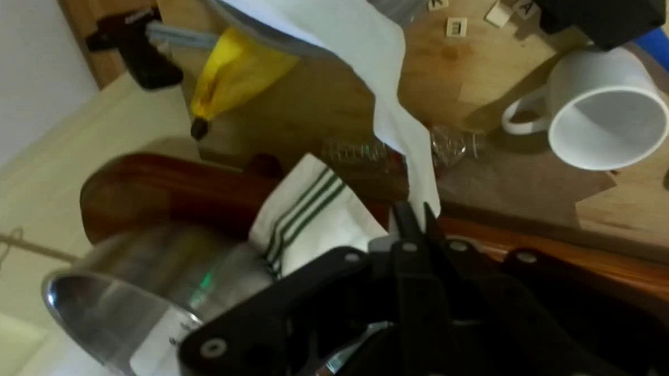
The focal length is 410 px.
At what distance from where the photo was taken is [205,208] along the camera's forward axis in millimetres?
463

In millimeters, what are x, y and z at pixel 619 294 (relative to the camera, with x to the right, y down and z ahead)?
(72, 27, 104)

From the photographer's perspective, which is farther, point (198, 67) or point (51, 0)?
point (51, 0)

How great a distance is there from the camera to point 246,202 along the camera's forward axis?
448mm

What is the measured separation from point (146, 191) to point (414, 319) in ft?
1.501

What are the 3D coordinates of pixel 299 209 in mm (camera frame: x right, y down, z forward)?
(-36, 22, 422)

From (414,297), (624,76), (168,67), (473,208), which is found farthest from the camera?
(473,208)

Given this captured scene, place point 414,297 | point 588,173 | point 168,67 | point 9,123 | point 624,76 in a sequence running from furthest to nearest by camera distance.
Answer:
point 9,123 → point 168,67 → point 588,173 → point 624,76 → point 414,297

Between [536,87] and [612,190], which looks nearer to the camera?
[536,87]

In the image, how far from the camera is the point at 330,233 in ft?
1.331

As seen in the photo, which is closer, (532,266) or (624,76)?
(532,266)

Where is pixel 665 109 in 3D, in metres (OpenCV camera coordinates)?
(0.244, -0.058, 0.305)

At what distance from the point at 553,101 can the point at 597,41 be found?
0.178ft

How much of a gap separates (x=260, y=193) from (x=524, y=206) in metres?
0.328

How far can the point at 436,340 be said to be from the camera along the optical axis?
0.263 feet

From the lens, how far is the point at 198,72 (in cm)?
52.4

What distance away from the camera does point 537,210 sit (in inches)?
20.46

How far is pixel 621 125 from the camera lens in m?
0.356

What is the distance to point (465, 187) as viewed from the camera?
525 mm

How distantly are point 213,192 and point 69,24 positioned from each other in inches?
75.33

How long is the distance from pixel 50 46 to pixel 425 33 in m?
1.987

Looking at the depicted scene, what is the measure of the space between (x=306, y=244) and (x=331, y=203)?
0.156ft

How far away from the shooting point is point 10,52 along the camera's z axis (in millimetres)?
1628
